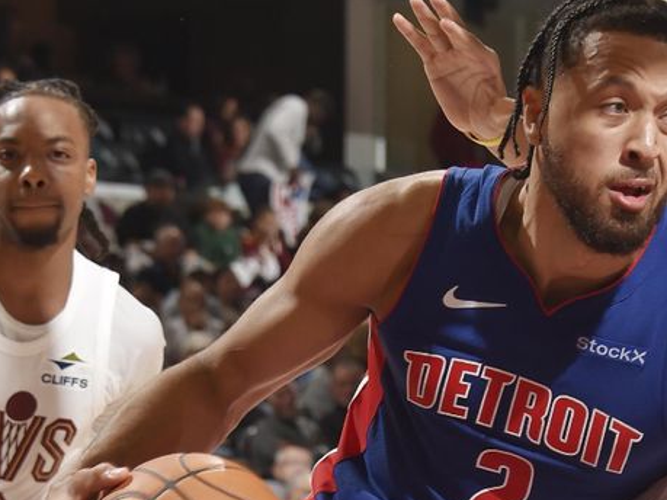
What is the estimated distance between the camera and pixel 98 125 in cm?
458

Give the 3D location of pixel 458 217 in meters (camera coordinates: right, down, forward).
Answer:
(0.20, -0.05, 2.83)

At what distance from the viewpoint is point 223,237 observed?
11.4m

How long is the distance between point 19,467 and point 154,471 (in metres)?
1.54

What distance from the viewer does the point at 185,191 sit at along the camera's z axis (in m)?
12.6

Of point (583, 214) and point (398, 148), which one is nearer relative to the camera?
point (583, 214)

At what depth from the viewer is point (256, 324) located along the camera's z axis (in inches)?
114

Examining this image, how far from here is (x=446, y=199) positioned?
2845 mm

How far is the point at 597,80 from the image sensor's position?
2653 mm

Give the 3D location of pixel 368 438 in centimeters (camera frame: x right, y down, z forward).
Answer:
(6, 31, 294)

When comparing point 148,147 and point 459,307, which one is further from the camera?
point 148,147

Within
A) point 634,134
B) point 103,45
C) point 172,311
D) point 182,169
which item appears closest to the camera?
point 634,134

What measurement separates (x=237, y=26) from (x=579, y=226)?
48.7ft

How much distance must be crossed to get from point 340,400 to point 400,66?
9.45 meters

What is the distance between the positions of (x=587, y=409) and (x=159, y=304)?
7.55m

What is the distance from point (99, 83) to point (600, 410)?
1356 cm

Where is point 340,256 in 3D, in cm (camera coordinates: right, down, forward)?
(1, 1, 282)

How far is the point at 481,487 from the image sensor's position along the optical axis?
9.07ft

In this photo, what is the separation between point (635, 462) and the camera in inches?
107

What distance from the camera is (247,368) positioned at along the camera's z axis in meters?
2.91

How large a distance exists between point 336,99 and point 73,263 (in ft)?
42.4

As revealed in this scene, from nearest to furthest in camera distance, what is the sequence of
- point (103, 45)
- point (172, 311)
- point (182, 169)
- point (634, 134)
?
point (634, 134), point (172, 311), point (182, 169), point (103, 45)

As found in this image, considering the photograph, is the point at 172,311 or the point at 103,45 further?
the point at 103,45
